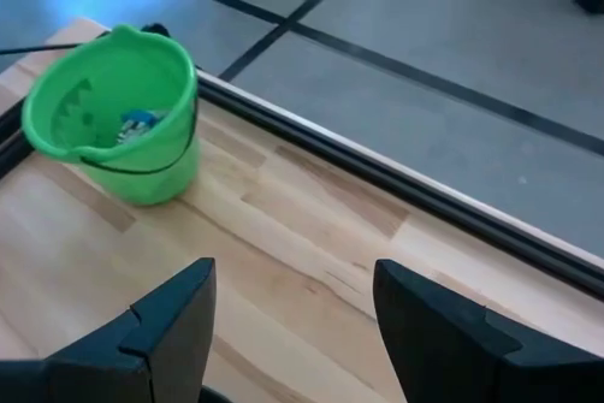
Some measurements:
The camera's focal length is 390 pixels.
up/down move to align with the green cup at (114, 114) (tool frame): Up 0.1 inches
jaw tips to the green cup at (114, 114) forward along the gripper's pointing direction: 14.7 inches
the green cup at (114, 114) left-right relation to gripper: Left
